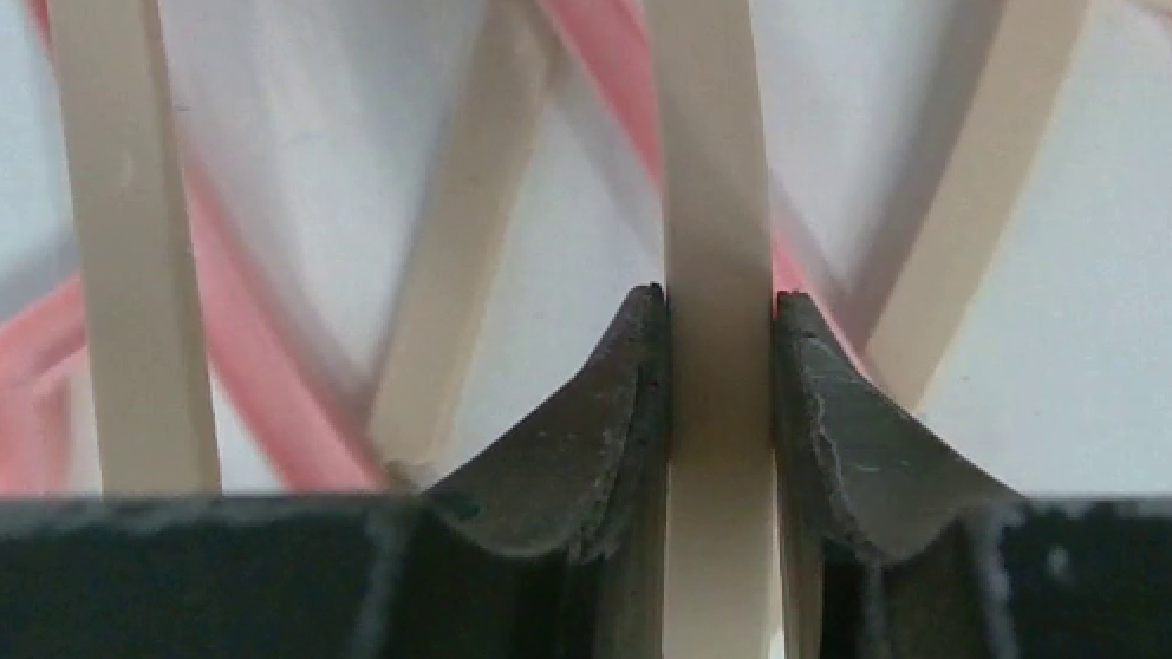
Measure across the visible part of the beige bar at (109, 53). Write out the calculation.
Physical size ~ 1.7 cm
Edges: (54, 61), (162, 47)
Size in pixels = sqrt((162 - 54)**2 + (61 - 47)**2) = 109 px
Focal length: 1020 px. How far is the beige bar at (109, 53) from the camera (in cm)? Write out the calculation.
Depth = focal length * physical size / size in pixels = 1020 * 1.7 / 109 = 15.9 cm
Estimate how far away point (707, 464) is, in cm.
13.5
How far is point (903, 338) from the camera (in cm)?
20.0
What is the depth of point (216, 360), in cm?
21.6
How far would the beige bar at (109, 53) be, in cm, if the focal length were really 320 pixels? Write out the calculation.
Depth = focal length * physical size / size in pixels = 320 * 1.7 / 109 = 5.0 cm
